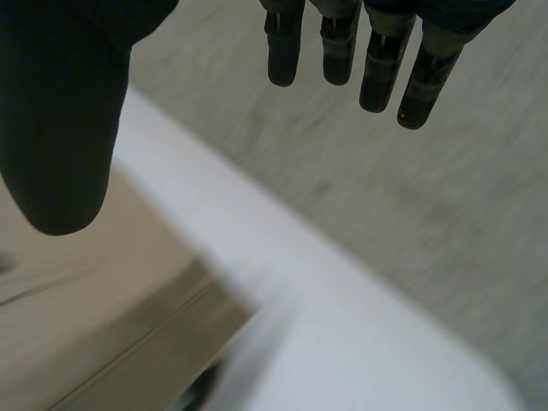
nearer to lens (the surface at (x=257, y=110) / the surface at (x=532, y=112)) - The surface at (x=532, y=112)
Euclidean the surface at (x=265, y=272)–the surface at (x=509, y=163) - 42.1 cm
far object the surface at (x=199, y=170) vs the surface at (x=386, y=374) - The surface at (x=199, y=170)
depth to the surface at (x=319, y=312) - 40.7 cm
